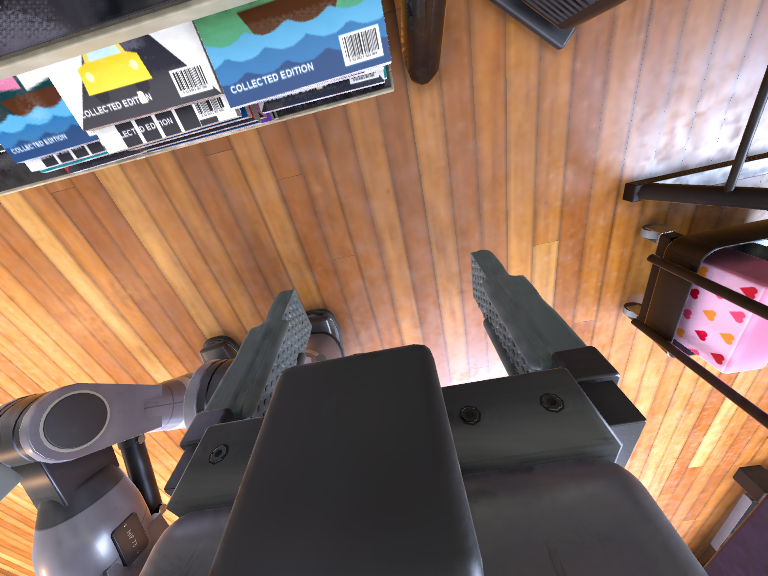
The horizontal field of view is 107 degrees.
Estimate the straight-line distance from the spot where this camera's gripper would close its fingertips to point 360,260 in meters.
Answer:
0.544

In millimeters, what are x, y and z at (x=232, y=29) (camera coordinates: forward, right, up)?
(259, -138, 236)

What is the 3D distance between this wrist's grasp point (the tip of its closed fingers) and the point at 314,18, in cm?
27.2

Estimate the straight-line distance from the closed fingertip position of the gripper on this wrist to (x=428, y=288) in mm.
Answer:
589

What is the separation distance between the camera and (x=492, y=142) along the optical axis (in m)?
0.572

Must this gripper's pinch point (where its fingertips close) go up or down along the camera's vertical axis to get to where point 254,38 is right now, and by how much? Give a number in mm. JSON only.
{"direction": "up", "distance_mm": 233}

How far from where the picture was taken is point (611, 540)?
0.138 ft

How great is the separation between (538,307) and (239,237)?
0.695 metres

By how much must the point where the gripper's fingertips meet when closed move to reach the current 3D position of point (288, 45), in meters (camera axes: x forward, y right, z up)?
(0.107, -0.090, 0.229)

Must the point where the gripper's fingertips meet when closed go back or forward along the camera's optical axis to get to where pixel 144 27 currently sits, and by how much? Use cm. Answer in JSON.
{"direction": "forward", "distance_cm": 7.3}

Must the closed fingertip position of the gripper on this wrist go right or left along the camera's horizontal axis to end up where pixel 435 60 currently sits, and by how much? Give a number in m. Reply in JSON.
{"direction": "right", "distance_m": 0.084}

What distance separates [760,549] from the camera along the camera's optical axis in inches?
44.60

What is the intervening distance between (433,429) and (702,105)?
0.872 meters

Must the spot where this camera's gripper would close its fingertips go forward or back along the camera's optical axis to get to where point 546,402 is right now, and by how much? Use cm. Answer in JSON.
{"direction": "back", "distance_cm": 9.6}

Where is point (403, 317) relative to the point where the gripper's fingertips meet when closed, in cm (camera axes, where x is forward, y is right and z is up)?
(62.1, 5.3, -7.9)

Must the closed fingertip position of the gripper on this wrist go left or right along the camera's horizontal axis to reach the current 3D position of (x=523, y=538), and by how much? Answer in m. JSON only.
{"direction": "right", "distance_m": 0.021}

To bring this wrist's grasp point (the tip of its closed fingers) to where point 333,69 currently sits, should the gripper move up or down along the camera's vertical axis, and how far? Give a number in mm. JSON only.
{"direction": "up", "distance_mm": 213}

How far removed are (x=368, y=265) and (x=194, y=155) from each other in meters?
0.425

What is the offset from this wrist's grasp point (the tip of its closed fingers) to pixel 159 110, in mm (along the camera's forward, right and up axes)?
(152, -246, 196)

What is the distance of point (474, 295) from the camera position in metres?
0.155
